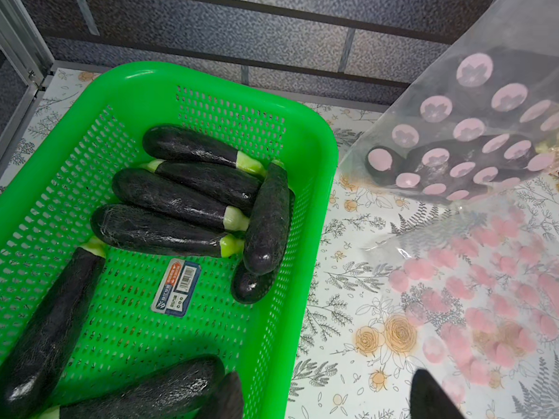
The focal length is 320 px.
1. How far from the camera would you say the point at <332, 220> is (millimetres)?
417 millimetres
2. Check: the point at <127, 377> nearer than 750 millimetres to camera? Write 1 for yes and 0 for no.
1
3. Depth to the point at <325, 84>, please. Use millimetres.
519 millimetres
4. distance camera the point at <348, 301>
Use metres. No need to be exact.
0.37 metres
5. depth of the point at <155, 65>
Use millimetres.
363 millimetres
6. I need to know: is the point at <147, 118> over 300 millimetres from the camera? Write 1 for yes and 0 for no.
1
